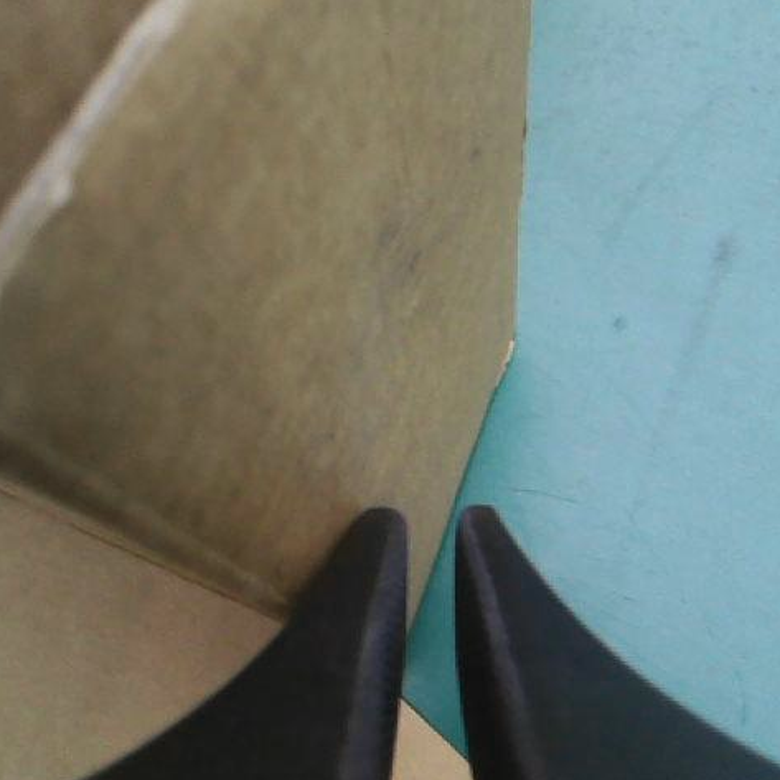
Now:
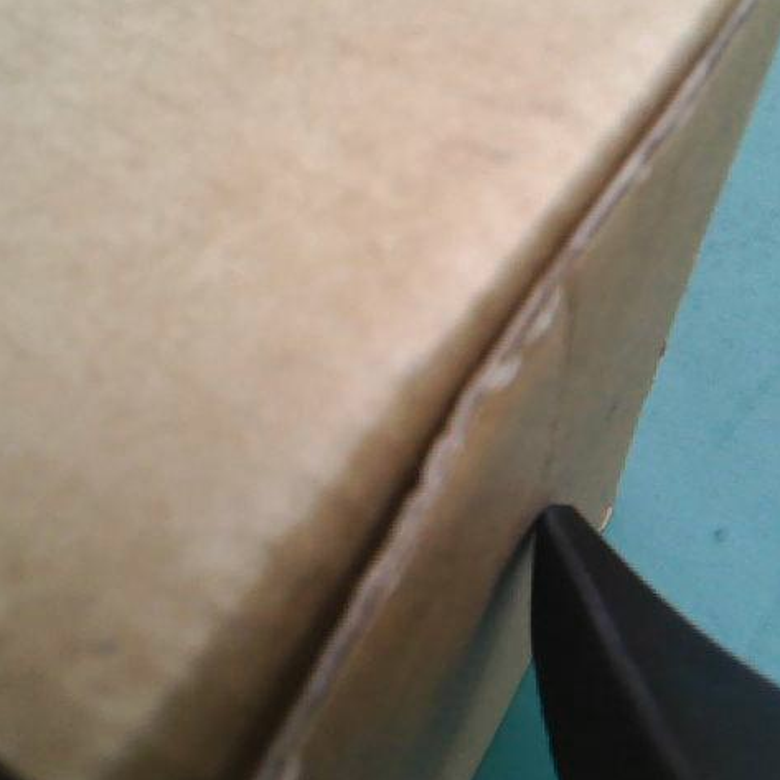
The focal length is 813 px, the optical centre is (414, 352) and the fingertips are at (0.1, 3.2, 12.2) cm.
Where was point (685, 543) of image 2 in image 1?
[589, 337]
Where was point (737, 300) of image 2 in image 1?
[609, 112]
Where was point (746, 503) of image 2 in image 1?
[641, 291]
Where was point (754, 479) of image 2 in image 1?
[646, 268]
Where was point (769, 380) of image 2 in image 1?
[647, 178]
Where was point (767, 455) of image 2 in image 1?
[656, 245]
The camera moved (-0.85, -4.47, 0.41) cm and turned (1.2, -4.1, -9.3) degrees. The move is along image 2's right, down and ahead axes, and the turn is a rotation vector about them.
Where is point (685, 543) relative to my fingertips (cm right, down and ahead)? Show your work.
Match in image 1: (589, 337)
Lens distortion: small
With the camera's turn undone = (589, 337) rotated by (-1.2, 4.1, 9.3) degrees = (649, 388)
Parallax in y = 388 - 543 = -155 px
Pixels from centre = 388 - 352 = 36 px
Depth = (focal length · move down - pixels from centre · move ahead) / parallax = (813 · (-4.47) - 36 · 0.41) / (-155) = (-3634.11 - 14.76) / (-155) = -3648.87 / (-155) = 23.5 cm
Right of the camera = (x - centre x) · depth / focal length = (685 - 414) · 23.5 / 813 = 7.8 cm
Down from the camera = (y - centre y) · depth / focal length = (543 - 352) · 23.5 / 813 = 5.5 cm
Offset = (right, down, depth) - fingertips = (7.8, 5.5, 23.5) - (0.1, 3.2, 12.2) = (7.7, 2.3, 11.3) cm
Would the fingertips close on that exact spot? no
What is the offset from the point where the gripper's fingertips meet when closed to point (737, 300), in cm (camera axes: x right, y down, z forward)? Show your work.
Match in image 1: (609, 112)
Lens distortion: small
With the camera's turn undone = (609, 112) rotated by (-1.2, 4.1, 9.3) degrees = (706, 165)
Parallax in y = 165 - 300 = -135 px
Pixels from centre = 165 - 352 = -187 px
Depth = (focal length · move down - pixels from centre · move ahead) / parallax = (813 · (-4.47) - (-187) · 0.41) / (-135) = (-3634.11 - (-76.67)) / (-135) = -3557.44 / (-135) = 26.4 cm
Right of the camera = (x - centre x) · depth / focal length = (737 - 414) · 26.4 / 813 = 10.5 cm
Down from the camera = (y - centre y) · depth / focal length = (300 - 352) · 26.4 / 813 = -1.7 cm
Offset = (right, down, depth) - fingertips = (10.5, -1.7, 26.4) - (0.1, 3.2, 12.2) = (10.4, -4.9, 14.2) cm
Would the fingertips close on that exact spot? no
